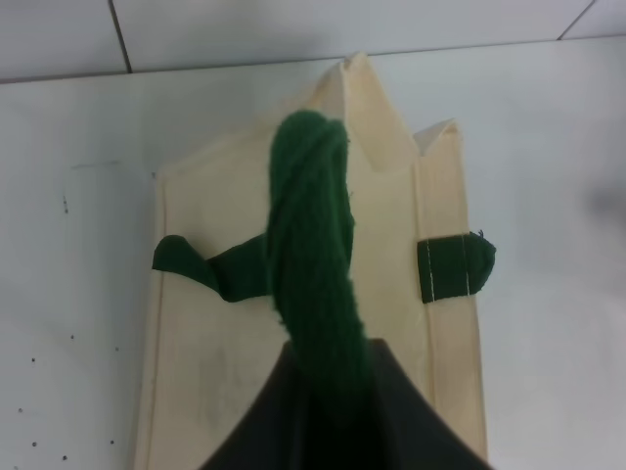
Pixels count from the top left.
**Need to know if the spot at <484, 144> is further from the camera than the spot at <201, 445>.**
yes

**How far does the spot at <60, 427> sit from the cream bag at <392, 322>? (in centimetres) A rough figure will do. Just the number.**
26

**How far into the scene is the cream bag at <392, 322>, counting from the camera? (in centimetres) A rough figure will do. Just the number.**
47

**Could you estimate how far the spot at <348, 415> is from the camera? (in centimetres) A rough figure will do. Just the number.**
10

